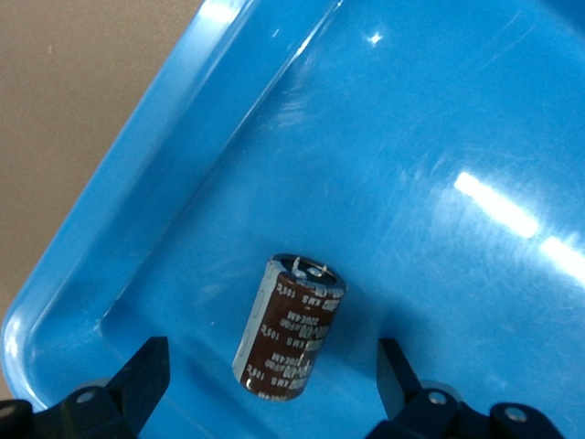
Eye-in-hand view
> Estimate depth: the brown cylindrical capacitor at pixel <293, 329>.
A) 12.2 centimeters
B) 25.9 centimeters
A
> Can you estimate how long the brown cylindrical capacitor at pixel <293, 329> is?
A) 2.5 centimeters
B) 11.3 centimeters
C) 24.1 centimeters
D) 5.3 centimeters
D
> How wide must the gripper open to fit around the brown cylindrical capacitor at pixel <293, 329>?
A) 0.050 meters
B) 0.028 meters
B
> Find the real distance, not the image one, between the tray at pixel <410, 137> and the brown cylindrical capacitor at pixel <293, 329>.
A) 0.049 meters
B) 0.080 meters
B
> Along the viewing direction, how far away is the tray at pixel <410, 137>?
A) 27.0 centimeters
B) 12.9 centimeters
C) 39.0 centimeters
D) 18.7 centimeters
B
